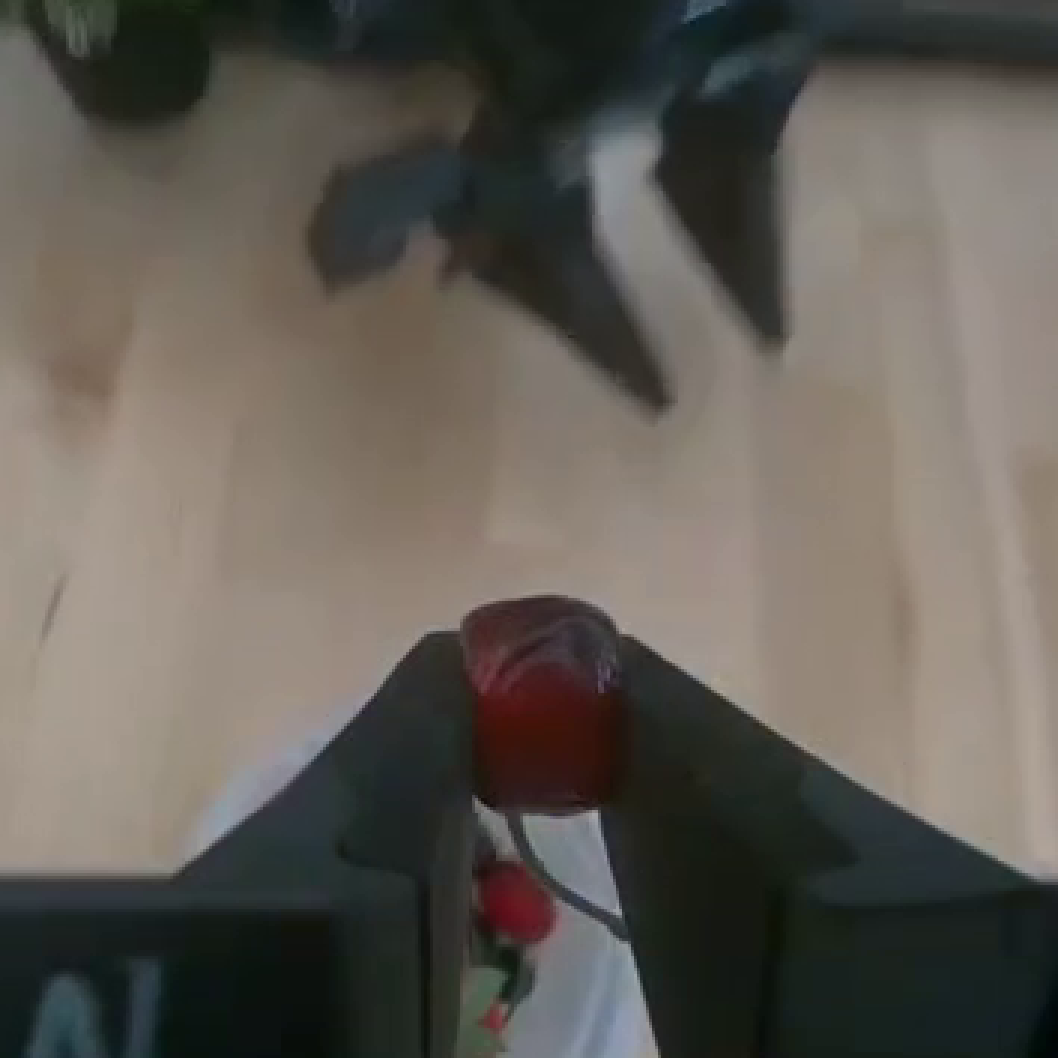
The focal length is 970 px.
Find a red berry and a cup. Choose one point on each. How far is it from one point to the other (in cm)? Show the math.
Red berry: pixel (539, 682), depth ≈ 9.4 cm
Cup: pixel (578, 975), depth ≈ 27.9 cm
Difference across the image ≈ 11.9 cm
Depth difference = 27.9 - 9.4 = 18.5 cm
Total distance = √(difference across the image² + depth difference²) = √(11.9² + 18.5²) = 22.0 cm
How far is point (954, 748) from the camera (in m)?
0.308
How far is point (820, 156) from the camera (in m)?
0.403
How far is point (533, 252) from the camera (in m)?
0.280
